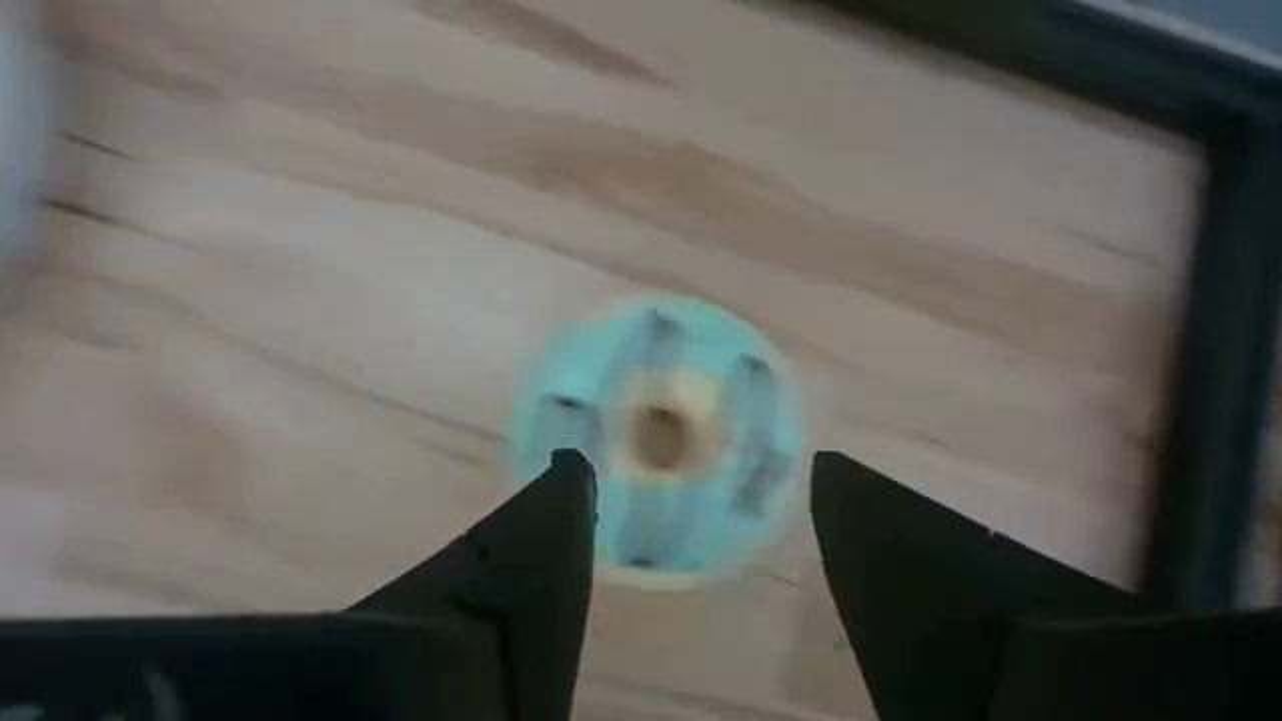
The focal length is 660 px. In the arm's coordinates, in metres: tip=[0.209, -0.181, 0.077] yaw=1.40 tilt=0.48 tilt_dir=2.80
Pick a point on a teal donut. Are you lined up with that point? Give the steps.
Teal donut: at (658, 435)
Spot straight below the gripper: (661, 464)
Error right in the picture ≈ 0.000 m
Error up in the picture ≈ 0.007 m
Picture right, in the arm's axes = (cos(yaw), sin(yaw)) = (cos(1.40), sin(1.40)) = (0.170, 0.985)
Picture up, in the arm's axes = (-sin(yaw), cos(yaw)) = (-0.985, 0.170)
Move = error right × picture right + error up × picture up = 0.000 × (0.170, 0.985) + 0.007 × (-0.985, 0.170) = (-0.007, 0.001) m
Goal = tip + move = (0.209, -0.181) + (-0.007, 0.001) = (0.202, -0.180) m
Length of the move = √((-0.007)² + 0.001²) = 0.007 m
Lined up (within 0.02 m)? 0.007 < 0.02, so yes
